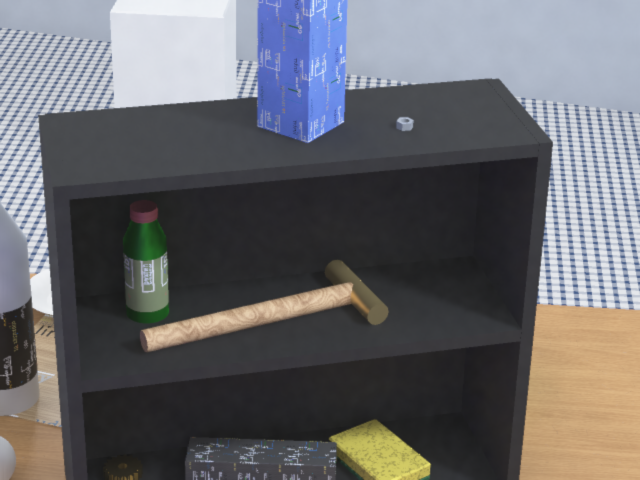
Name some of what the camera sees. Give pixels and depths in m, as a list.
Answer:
- hammer [272, 311]: 1.764 m
- sponge [378, 454]: 1.914 m

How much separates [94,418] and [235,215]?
0.315 meters

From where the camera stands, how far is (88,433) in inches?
75.44

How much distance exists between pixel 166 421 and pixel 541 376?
533mm

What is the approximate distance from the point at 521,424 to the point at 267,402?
1.059 feet

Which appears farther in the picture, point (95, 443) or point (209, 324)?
point (95, 443)

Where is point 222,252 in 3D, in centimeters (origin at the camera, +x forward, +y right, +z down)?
(183.9, -11.4, 1.5)

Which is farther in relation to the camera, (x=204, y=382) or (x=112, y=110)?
(x=204, y=382)

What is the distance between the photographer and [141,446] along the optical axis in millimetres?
1944

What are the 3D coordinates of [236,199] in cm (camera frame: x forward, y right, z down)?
(180.9, -9.6, -4.7)

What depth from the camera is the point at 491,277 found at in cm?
186.3

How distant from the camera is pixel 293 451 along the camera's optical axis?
1890 millimetres

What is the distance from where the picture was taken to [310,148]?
5.393 ft

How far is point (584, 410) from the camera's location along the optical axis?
2.072m

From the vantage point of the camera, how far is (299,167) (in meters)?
1.610

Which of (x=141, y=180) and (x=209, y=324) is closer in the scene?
(x=141, y=180)

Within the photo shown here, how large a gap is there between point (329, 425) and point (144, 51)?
1948 millimetres

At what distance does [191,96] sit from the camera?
12.514ft
